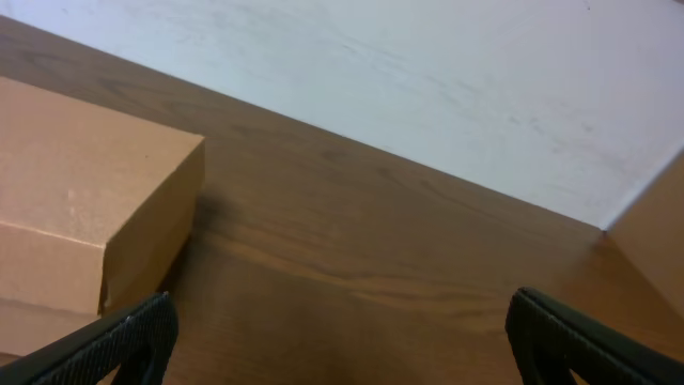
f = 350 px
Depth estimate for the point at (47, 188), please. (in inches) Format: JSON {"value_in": 6.5}
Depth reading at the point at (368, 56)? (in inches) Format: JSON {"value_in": 21.6}
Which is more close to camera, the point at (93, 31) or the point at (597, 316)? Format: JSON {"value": "point at (597, 316)"}
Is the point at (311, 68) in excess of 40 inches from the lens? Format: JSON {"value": false}
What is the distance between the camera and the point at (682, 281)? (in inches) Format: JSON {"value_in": 20.3}
